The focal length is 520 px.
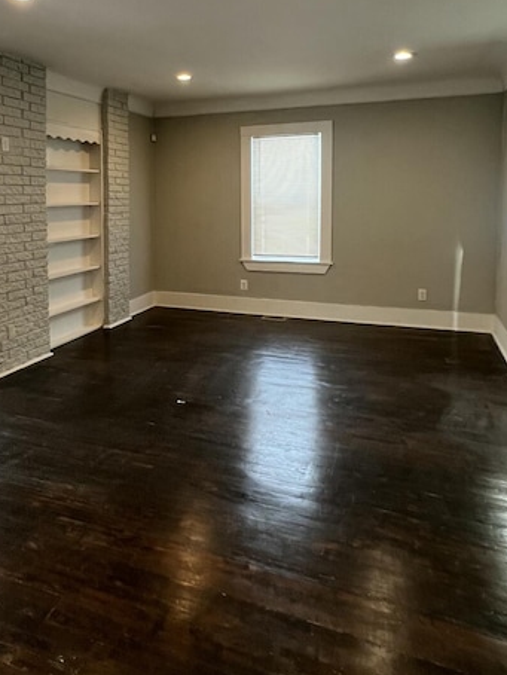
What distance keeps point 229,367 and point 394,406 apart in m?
1.41

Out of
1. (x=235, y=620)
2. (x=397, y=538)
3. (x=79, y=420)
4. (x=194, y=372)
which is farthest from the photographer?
(x=194, y=372)

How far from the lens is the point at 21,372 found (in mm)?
4340

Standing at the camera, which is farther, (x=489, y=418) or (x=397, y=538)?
(x=489, y=418)

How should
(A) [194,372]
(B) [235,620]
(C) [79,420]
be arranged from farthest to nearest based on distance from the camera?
(A) [194,372]
(C) [79,420]
(B) [235,620]

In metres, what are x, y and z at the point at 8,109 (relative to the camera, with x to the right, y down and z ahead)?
(-2.03, -1.88, 3.77)

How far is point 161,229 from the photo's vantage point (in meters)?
6.75

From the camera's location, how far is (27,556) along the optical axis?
7.45ft

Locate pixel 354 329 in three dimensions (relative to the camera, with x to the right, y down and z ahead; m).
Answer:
(1.09, -0.16, 6.03)

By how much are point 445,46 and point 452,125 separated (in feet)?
5.41

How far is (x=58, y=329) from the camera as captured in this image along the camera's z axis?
5227mm

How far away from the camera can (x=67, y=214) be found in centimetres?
511

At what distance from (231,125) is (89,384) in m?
3.73

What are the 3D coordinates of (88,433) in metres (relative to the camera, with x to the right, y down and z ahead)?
(-1.06, 0.57, 3.35)

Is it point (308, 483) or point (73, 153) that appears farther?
point (73, 153)

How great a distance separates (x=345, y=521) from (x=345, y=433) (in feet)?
2.97

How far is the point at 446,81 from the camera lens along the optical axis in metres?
5.25

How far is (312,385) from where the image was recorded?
168 inches

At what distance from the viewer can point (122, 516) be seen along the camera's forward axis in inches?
101

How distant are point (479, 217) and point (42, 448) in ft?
15.9

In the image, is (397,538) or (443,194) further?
(443,194)

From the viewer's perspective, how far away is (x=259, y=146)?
20.0 ft

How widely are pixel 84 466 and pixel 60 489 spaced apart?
247mm
